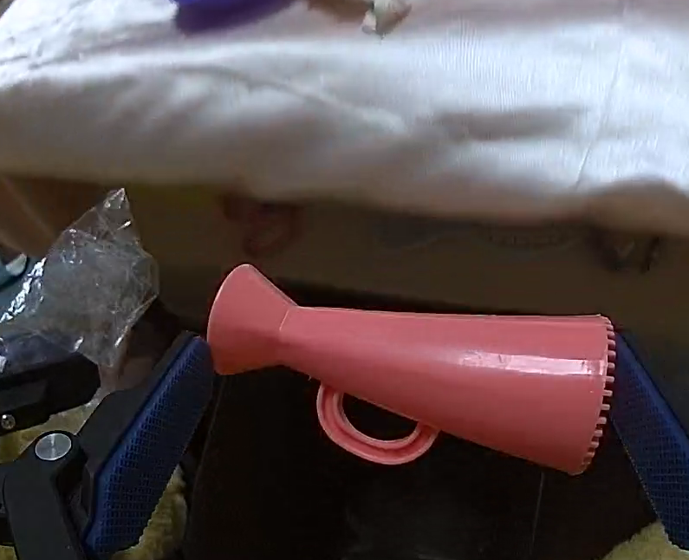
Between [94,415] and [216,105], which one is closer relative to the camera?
[94,415]

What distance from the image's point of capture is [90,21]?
0.844ft

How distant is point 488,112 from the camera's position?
15.2 cm

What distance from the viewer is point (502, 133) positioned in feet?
0.492

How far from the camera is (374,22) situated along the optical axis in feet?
0.577

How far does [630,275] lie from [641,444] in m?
0.211

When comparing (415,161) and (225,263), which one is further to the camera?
(225,263)

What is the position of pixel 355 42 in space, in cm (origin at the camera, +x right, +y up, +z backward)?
(0.3, 8.5, -17.8)

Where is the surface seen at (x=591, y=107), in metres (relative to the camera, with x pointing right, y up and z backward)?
(0.073, 0.050, -0.141)

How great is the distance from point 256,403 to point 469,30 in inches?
9.71

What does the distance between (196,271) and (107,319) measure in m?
0.217

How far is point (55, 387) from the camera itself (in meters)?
0.151

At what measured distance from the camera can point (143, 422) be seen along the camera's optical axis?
0.290 feet

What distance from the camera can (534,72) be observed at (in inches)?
5.93

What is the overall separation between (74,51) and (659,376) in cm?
29.3

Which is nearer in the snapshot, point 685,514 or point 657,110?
point 685,514

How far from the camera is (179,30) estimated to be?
0.218 meters

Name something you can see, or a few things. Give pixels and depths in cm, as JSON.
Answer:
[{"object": "table", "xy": [575, 78], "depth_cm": 14.5}, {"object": "pink toy horn", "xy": [426, 364], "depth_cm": 10.8}]
